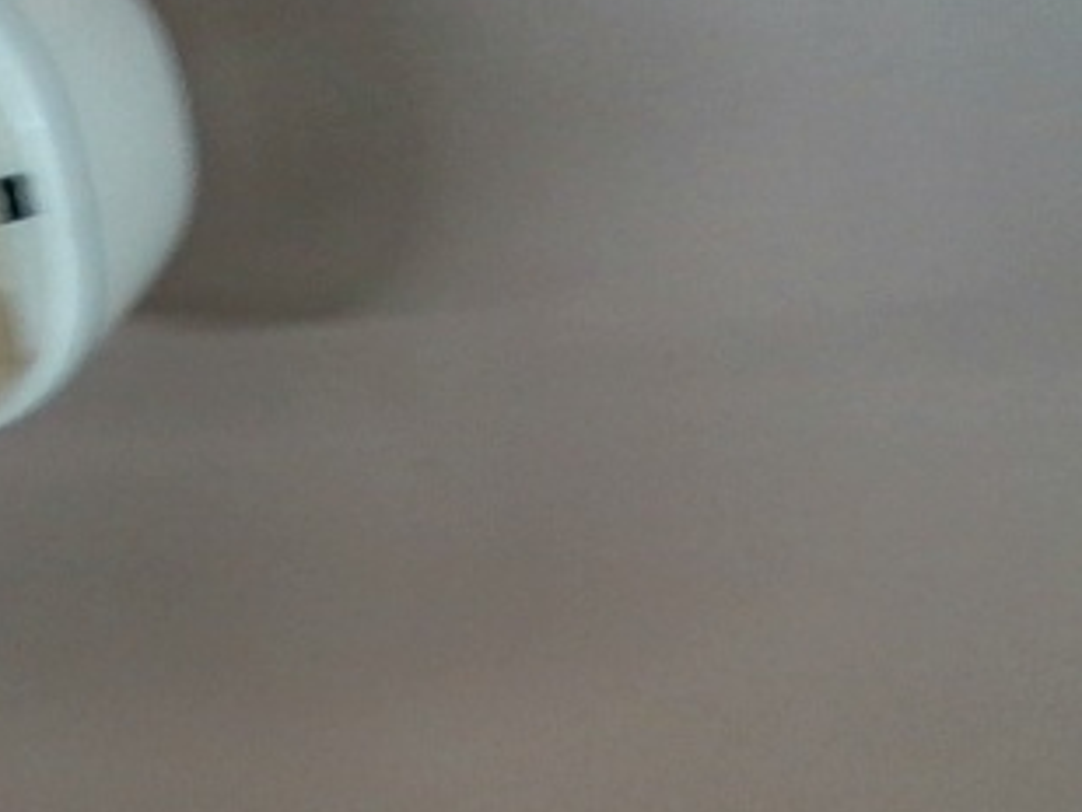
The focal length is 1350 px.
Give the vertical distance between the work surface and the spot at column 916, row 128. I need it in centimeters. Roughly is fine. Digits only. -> 0
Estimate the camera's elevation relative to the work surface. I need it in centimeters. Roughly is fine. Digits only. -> 45
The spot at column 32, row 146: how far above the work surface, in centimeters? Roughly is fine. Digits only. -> 13
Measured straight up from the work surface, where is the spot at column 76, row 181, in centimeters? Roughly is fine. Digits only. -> 12
